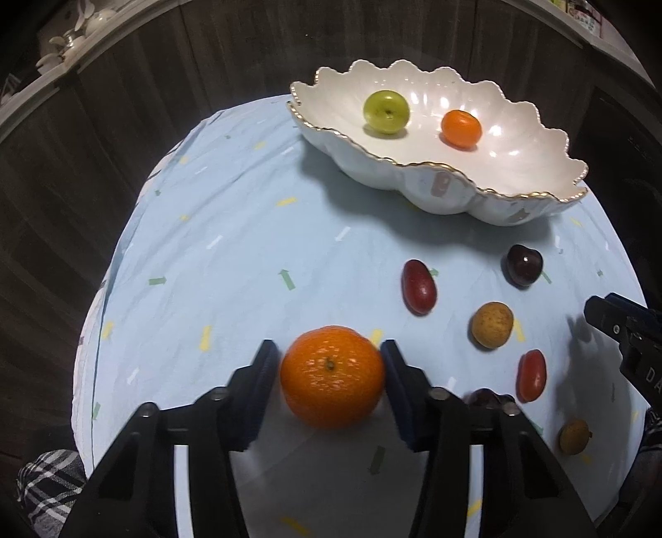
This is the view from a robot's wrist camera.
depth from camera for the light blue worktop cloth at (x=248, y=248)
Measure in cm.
Approximately 17.0 cm
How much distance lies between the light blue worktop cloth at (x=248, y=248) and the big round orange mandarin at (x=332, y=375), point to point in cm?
Approximately 11.3 cm
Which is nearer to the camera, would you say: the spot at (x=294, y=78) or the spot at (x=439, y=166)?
The spot at (x=439, y=166)
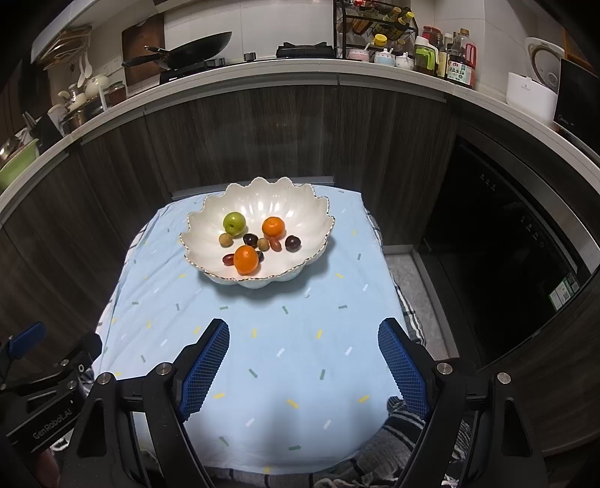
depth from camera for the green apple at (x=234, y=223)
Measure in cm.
Approximately 44.0 cm
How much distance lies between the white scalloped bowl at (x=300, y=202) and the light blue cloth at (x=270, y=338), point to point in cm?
Approximately 28.9 cm
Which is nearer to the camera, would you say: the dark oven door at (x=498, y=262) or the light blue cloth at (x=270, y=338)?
The light blue cloth
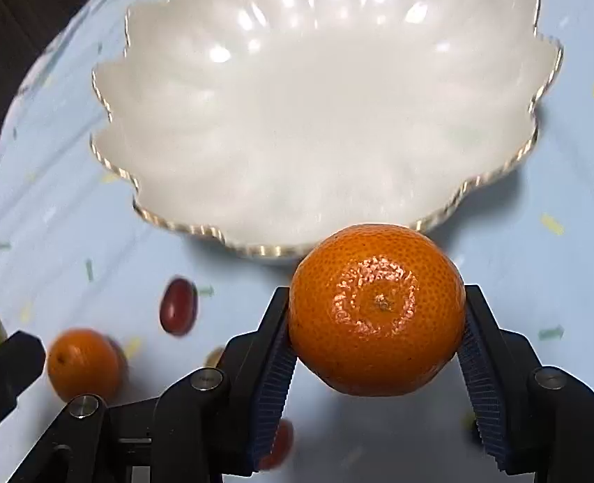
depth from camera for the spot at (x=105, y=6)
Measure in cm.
Approximately 39.4 cm
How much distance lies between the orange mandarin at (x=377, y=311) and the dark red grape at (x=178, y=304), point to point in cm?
Approximately 16.7 cm
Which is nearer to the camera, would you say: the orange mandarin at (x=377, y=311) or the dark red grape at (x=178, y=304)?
The orange mandarin
